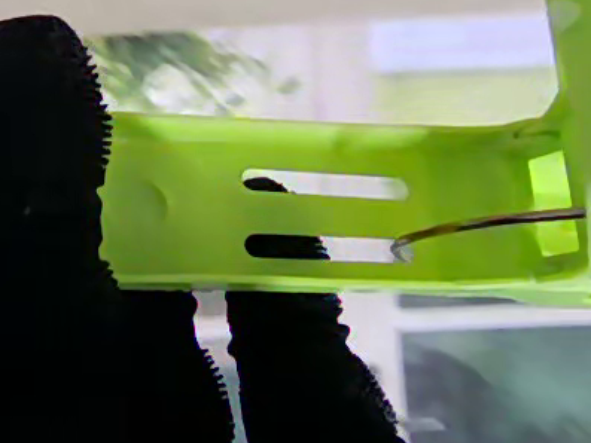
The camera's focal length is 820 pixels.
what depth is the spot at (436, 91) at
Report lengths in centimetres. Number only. 61.3
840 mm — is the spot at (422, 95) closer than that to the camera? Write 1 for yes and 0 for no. 1
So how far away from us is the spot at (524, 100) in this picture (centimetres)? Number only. 61.8
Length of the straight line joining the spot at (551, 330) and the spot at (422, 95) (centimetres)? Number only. 19.0
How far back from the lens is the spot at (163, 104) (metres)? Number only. 0.592
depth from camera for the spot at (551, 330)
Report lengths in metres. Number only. 0.590
